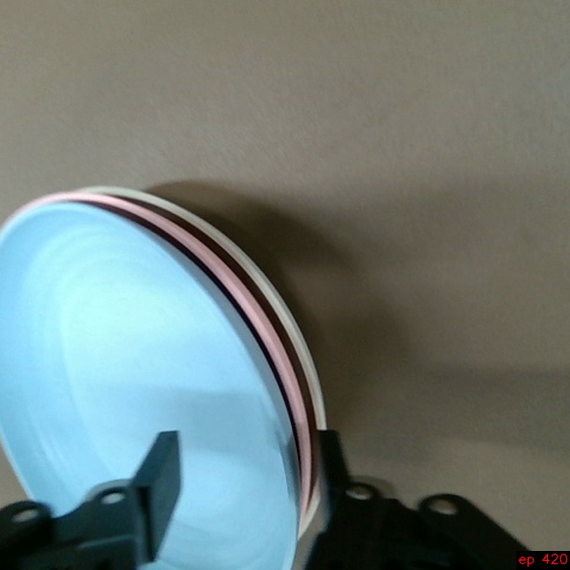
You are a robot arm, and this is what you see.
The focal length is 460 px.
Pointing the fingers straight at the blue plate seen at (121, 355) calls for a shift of 6 centimetres to the left and 2 centimetres up.
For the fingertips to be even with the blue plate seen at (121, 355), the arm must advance 6 centimetres.
